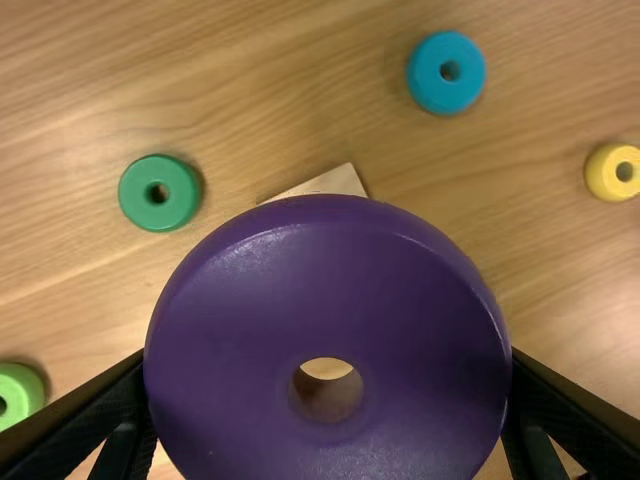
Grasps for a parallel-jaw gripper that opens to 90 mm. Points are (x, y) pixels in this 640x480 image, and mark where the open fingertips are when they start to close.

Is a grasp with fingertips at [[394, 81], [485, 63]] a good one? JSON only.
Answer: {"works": true}

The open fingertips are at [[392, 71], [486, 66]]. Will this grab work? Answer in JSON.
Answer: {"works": true}

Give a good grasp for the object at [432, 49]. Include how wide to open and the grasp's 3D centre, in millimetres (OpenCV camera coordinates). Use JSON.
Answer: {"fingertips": [[410, 36], [471, 118]], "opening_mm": 84, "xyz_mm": [96, -131, 318]}

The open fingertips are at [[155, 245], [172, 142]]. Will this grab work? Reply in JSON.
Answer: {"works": true}

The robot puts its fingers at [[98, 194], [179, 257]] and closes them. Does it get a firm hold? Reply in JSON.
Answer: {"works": false, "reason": "slips"}

